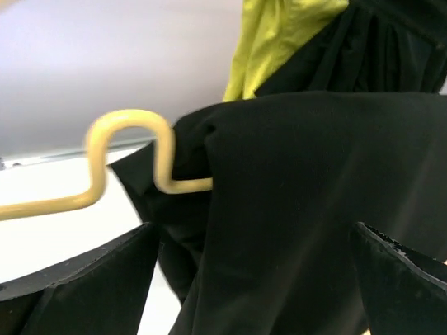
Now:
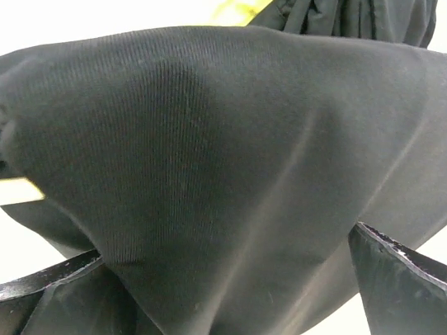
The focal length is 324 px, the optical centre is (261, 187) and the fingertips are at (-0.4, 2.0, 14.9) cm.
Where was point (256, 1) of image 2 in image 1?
[296, 38]
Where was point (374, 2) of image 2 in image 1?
[398, 38]
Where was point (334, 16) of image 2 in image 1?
[363, 51]
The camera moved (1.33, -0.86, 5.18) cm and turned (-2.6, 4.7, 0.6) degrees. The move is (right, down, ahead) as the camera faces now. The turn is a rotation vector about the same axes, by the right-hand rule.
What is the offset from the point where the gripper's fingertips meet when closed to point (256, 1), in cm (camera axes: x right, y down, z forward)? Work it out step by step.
Same point in image 1: (296, 38)
Lens distortion: small, but there's too little parallax to triangulate reliably
Depth ≈ 28.5 cm
Right of the camera ≈ -0.5 cm
Down from the camera ≈ -16.6 cm
Offset = (right, down, depth) − fingertips = (-0.5, -16.6, 28.5) − (-0.4, 2.0, 14.9) = (-0.1, -18.6, 13.6) cm
Between the fingers? no
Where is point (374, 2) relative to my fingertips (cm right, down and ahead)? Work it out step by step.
Same point in image 1: (398, 38)
Lens distortion: small, but there's too little parallax to triangulate reliably
Depth ≈ 26.7 cm
Right of the camera ≈ 9.4 cm
Down from the camera ≈ -15.5 cm
Offset = (right, down, depth) − fingertips = (9.4, -15.5, 26.7) − (-0.4, 2.0, 14.9) = (9.8, -17.5, 11.8) cm
Between the fingers? no
